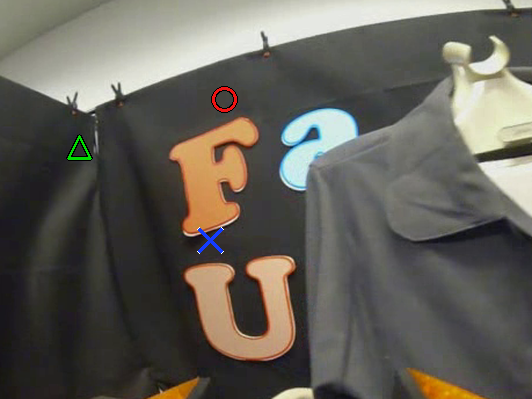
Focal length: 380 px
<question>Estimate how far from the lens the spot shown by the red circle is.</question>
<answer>About 116.7 centimetres.</answer>
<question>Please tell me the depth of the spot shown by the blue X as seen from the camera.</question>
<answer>About 104.9 centimetres.</answer>
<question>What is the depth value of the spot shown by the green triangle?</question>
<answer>About 119.6 centimetres.</answer>
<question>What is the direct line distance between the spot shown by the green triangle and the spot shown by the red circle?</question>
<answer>About 53.5 centimetres.</answer>
